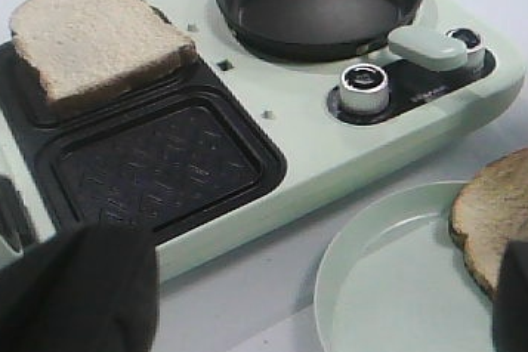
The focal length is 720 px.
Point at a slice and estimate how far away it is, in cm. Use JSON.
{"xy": [93, 42], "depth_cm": 53.2}
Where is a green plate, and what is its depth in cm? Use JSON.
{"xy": [403, 315], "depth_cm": 43.0}
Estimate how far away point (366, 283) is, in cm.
44.7
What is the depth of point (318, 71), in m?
0.522
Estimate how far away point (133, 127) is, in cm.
49.2
